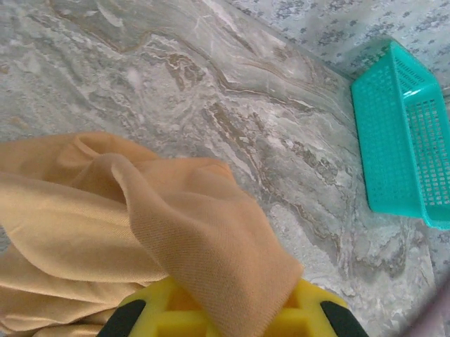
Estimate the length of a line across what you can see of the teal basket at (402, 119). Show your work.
Actual size ≈ 31.7 cm
Opposite edges: (390, 43), (417, 217)
Apparent size = sqrt((417 - 390)^2 + (217 - 43)^2) = 176 px
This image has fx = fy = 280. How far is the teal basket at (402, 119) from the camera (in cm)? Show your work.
Depth = focal length * actual size / apparent size = 280 * 31.7 / 176 = 50.4 cm
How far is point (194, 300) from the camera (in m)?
0.075
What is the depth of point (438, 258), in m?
0.702
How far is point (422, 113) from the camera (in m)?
0.662
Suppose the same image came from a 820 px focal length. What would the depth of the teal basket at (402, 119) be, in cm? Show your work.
Depth = focal length * actual size / apparent size = 820 * 31.7 / 176 = 147.7 cm
